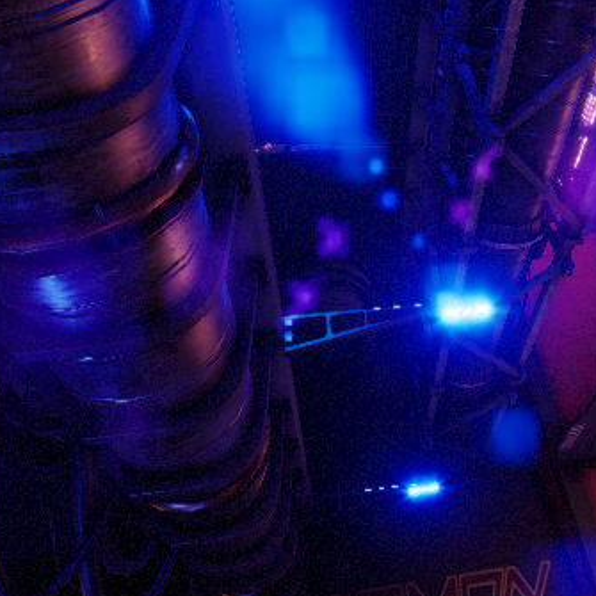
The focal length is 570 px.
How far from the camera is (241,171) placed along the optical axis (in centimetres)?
573

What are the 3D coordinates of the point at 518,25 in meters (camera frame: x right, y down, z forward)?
(2.63, -3.27, 6.13)

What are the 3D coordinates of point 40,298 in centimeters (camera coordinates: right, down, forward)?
(-177, -4, 451)

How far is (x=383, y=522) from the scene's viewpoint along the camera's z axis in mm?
16265

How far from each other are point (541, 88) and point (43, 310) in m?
6.32

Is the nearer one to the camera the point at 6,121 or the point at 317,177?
the point at 6,121

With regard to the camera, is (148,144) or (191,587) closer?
(148,144)

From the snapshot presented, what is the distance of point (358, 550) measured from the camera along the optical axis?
1590cm

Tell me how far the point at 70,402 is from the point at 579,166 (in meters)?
18.3

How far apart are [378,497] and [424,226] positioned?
797cm

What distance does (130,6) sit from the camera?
11.0 feet

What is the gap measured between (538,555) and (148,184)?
1533 cm

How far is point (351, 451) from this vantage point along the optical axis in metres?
17.7

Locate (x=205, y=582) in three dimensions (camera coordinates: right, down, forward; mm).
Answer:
(-1473, 4930, 11321)

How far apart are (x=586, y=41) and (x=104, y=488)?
28.5ft

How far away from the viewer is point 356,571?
15.6 metres

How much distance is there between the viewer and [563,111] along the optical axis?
7.31 metres

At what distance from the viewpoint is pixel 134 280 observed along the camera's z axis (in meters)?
4.55

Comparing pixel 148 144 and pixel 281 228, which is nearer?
pixel 148 144

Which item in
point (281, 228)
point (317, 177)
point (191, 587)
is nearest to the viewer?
point (191, 587)

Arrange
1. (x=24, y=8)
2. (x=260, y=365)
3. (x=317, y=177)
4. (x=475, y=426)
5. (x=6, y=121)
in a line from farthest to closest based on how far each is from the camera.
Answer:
(x=475, y=426), (x=317, y=177), (x=260, y=365), (x=6, y=121), (x=24, y=8)

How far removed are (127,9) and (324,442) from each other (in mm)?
15909

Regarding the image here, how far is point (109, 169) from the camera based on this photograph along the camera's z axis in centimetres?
377
